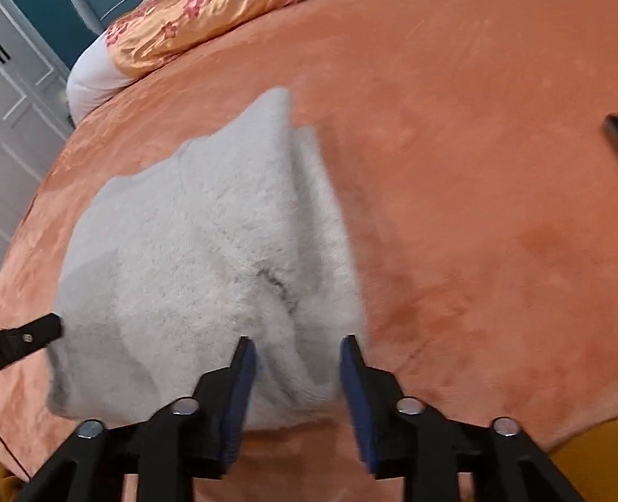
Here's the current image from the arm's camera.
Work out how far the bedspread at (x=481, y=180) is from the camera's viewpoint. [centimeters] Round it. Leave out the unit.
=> 20
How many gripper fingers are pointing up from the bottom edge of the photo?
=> There are two gripper fingers.
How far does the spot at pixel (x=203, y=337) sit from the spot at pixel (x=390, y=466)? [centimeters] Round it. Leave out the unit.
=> 11
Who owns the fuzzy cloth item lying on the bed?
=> Can't tell from the photo.
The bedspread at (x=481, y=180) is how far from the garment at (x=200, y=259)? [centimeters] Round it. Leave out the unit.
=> 19
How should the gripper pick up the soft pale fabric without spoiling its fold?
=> Pinch all the folded layers together and lift slowly so they don't come apart.
